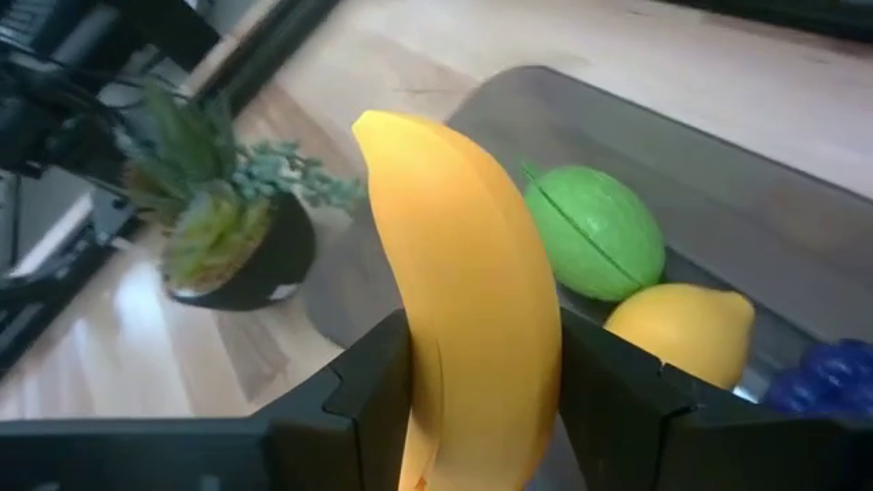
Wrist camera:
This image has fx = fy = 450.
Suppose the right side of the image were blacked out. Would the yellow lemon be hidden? yes
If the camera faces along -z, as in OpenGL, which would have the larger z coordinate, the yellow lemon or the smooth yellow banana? the smooth yellow banana
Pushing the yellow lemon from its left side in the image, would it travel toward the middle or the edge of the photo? the edge
